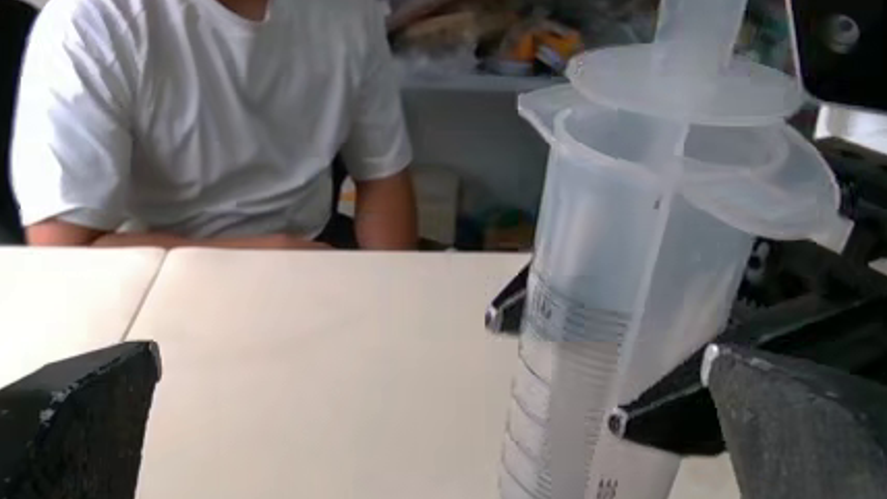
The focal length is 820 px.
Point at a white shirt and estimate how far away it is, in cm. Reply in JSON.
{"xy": [179, 116], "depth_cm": 94.8}
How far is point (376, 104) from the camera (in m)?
1.119
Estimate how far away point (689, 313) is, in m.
0.151
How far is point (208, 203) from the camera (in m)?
1.024
